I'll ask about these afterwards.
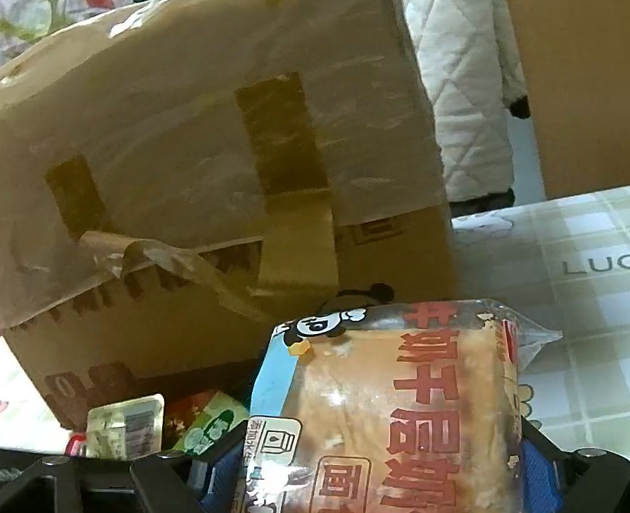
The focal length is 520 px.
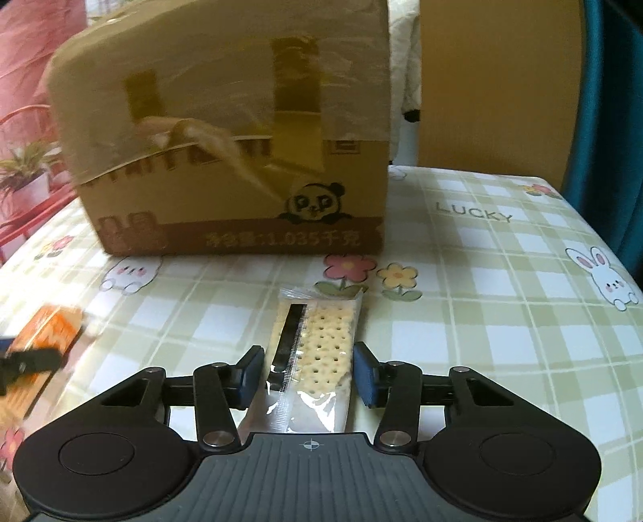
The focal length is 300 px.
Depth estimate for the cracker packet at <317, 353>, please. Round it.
0.13 meters
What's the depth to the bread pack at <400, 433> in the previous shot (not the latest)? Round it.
0.11 meters
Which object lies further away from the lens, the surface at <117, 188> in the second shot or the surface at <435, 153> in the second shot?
the surface at <435, 153> in the second shot
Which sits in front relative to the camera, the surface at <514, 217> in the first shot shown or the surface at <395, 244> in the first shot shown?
the surface at <395, 244> in the first shot shown
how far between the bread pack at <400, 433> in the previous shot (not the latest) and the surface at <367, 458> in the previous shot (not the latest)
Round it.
0.01 meters
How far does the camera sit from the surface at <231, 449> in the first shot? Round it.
0.12 meters
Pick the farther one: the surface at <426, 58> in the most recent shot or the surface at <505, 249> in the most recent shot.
the surface at <426, 58> in the most recent shot
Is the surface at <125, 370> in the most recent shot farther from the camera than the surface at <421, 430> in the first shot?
yes
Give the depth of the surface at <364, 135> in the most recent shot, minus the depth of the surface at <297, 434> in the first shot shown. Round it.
0.05 meters
